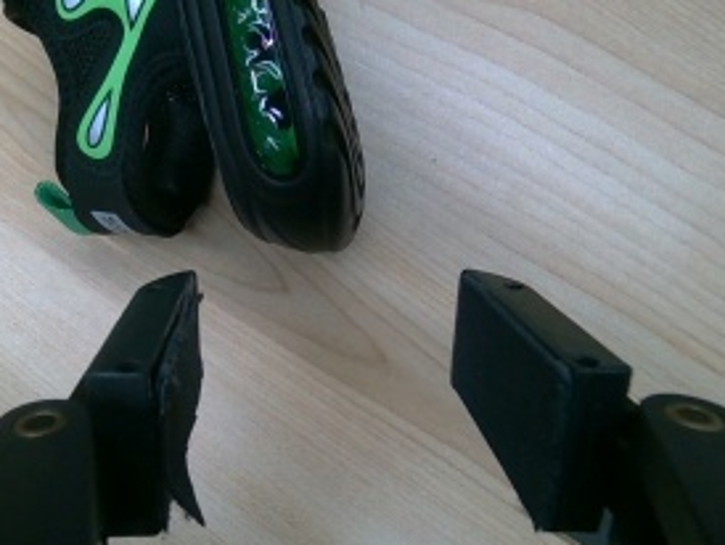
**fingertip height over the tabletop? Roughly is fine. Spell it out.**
Eight centimetres.

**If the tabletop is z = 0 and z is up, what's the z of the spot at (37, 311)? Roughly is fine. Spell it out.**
Zero centimetres.

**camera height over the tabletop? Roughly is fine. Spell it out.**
Nineteen centimetres.

